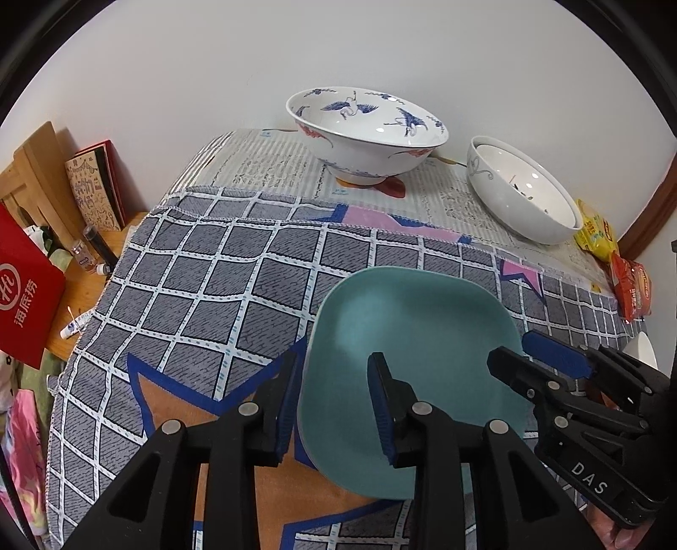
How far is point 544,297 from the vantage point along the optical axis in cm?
22.5

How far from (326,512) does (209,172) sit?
1.149 feet

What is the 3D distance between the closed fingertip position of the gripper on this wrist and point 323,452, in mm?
49

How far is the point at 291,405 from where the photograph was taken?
0.285 feet

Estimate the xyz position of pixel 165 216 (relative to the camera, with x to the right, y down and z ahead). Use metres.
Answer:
(-0.169, -0.078, 0.214)

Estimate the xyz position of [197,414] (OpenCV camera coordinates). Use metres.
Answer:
(-0.081, 0.071, 0.128)

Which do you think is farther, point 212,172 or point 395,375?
point 212,172

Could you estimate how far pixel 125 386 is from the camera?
123mm

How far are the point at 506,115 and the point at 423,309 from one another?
1.205ft

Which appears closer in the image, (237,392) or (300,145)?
(237,392)

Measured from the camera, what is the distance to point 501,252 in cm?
23.5

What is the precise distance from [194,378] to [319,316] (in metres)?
0.09

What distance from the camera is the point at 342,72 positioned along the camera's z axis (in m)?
0.26

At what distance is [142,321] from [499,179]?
363 millimetres

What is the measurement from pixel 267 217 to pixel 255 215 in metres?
0.01

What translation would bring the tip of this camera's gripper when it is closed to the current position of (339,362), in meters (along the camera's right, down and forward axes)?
(0.004, 0.007, 0.024)

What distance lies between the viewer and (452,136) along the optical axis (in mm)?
322

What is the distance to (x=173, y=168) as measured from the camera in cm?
39.4

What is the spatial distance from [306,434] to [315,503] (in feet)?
0.19

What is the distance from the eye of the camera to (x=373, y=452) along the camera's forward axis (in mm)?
126

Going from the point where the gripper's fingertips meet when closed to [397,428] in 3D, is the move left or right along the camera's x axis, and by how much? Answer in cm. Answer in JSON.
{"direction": "right", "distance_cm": 1.9}

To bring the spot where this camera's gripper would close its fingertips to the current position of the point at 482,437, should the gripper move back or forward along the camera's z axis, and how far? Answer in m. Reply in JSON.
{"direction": "back", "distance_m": 0.067}

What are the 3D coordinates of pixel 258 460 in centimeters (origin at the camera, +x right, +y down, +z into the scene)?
(-2.3, 5.0, 6.4)

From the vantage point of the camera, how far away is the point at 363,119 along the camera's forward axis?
299 millimetres

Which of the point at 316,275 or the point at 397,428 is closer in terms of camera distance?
the point at 397,428

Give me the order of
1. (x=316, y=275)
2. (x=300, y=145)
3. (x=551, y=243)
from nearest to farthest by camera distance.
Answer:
1. (x=316, y=275)
2. (x=551, y=243)
3. (x=300, y=145)

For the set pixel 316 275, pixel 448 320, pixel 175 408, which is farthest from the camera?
pixel 316 275
